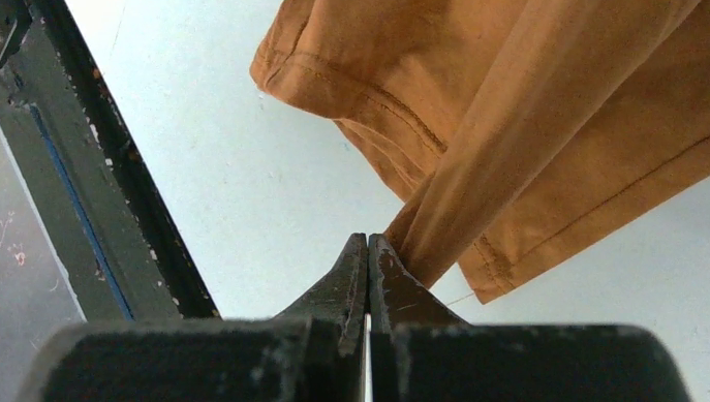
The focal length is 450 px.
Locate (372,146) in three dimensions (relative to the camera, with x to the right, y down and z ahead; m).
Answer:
(0.008, -0.025, 0.204)

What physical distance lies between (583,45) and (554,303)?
0.104 meters

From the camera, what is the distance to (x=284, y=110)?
23.4 cm

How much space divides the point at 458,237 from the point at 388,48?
3.66 inches

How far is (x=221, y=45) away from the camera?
0.250m

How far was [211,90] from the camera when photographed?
0.856 ft

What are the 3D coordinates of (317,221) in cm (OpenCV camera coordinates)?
(-1.9, 1.1, 23.6)

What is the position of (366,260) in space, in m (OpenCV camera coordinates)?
(0.003, 0.016, 0.117)

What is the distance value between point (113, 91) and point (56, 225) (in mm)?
142

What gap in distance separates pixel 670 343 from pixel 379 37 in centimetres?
16.2

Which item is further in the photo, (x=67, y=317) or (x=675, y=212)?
(x=67, y=317)

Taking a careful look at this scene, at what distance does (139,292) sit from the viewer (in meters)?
0.334

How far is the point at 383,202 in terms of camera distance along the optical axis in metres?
0.212

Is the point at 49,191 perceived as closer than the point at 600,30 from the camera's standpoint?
No

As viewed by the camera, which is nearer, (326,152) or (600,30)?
(600,30)

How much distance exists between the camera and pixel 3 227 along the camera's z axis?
437 millimetres

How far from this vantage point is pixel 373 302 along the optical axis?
3.73 inches

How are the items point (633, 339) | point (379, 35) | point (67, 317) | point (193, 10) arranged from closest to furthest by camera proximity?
point (633, 339) < point (379, 35) < point (193, 10) < point (67, 317)

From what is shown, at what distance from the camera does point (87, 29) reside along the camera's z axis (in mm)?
315

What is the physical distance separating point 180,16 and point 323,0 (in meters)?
0.128

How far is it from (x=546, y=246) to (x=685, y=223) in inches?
1.85

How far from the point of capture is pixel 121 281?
0.344m

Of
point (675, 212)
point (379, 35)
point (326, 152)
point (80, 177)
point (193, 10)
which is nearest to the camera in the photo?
point (675, 212)
